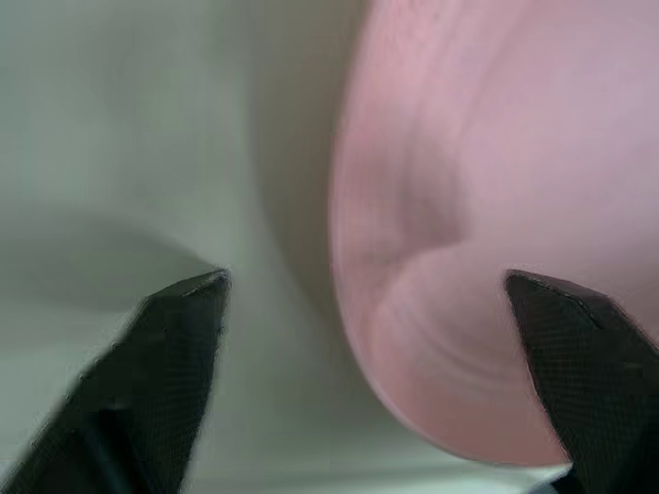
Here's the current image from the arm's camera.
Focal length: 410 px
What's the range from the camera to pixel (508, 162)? 10.2 cm
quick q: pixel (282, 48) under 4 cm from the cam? no
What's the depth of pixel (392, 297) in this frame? 11.1 cm
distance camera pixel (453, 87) 8.9 cm
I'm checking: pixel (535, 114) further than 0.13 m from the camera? no
